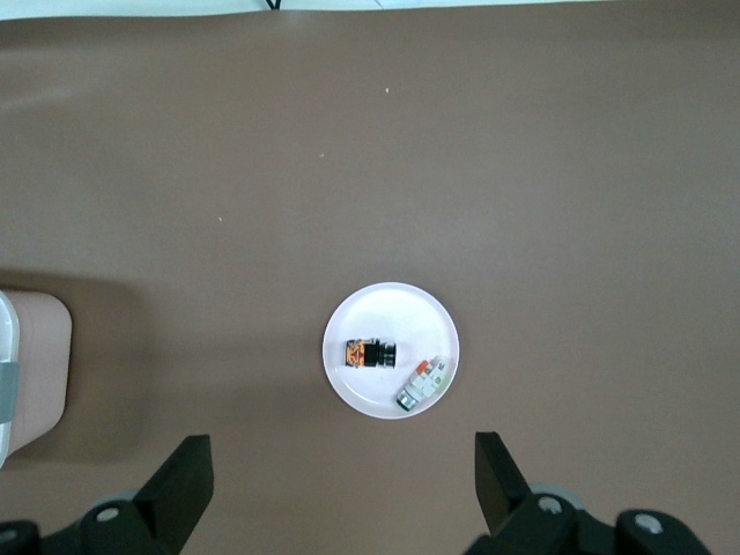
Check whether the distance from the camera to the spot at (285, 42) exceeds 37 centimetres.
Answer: Yes
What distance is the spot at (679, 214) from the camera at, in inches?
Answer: Approximately 24.4 inches
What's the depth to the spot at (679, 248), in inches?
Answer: Approximately 24.4 inches
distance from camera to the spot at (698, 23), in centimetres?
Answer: Approximately 62.0 centimetres
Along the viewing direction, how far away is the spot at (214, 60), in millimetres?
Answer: Approximately 621 millimetres
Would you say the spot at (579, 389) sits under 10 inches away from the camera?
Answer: No
